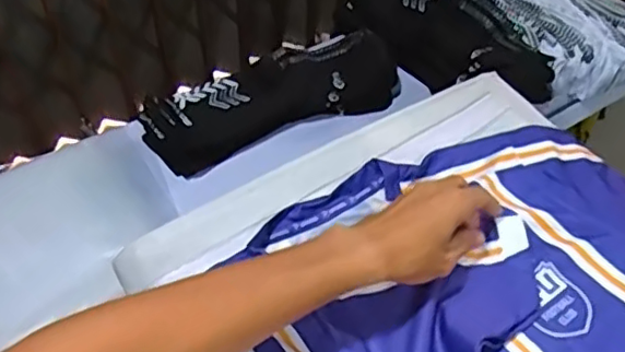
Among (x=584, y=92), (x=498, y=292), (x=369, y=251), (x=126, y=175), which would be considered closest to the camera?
(x=369, y=251)

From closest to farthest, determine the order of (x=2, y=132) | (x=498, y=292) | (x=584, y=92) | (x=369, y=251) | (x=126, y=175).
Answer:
(x=369, y=251) < (x=498, y=292) < (x=126, y=175) < (x=584, y=92) < (x=2, y=132)

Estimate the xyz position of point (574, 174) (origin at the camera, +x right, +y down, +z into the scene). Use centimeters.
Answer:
(25.2, -0.2, 65.2)

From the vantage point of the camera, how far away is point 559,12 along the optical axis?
883 millimetres

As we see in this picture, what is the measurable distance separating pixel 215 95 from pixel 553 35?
1.423 feet

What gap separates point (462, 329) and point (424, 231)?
9.0cm

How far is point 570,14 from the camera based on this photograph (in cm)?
88.6

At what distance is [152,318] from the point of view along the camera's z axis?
1.352ft

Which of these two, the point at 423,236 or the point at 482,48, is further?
the point at 482,48

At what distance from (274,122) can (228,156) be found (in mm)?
72

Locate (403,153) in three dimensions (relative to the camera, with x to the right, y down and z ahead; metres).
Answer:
(0.091, -0.022, 0.665)

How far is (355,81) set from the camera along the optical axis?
2.795ft

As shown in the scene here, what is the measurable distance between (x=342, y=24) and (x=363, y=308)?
513 millimetres

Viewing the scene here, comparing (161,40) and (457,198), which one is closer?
(457,198)

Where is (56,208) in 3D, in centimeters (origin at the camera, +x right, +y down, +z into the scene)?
(-29.9, 3.8, 76.6)

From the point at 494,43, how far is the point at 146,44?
1343mm

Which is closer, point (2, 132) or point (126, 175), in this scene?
point (126, 175)

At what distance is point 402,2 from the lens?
2.987 ft

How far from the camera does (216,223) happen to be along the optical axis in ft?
2.017

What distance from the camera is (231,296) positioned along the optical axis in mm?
440

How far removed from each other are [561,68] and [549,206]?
28.0cm

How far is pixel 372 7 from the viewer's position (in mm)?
923

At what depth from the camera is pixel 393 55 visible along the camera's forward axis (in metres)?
0.865
